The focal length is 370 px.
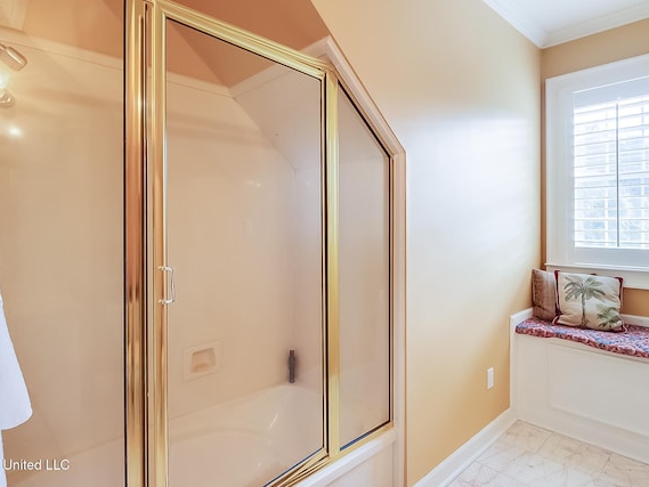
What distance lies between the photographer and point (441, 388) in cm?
190

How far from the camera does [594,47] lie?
2.60 m

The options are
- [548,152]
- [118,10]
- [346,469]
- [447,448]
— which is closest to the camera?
[118,10]

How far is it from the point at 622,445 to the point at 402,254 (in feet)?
5.91

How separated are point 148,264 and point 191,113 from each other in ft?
3.07

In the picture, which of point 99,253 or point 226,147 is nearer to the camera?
point 99,253

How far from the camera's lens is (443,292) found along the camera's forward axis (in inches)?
75.2

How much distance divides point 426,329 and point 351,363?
1.32 ft

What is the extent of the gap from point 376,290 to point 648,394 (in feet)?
5.52

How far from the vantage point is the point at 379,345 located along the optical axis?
1781 millimetres

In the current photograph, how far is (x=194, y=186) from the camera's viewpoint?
6.29 ft

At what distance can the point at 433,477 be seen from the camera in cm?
183

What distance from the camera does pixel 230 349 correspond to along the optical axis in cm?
211

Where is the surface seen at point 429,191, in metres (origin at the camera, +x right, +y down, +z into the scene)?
(0.52, -0.26, 1.81)

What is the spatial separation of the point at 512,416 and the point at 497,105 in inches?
80.7

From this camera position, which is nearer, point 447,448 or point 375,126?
point 375,126

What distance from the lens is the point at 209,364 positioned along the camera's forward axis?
6.60ft

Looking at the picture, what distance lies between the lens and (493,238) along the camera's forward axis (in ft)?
7.53

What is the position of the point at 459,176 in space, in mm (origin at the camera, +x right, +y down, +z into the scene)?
(738, -368, 2004)

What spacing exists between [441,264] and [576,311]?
1258 mm

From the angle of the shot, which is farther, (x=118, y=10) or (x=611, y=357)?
(x=611, y=357)

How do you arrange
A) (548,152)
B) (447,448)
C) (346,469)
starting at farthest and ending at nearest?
(548,152) > (447,448) > (346,469)

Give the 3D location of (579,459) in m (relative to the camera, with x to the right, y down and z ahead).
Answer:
(1.44, 1.22, 2.05)
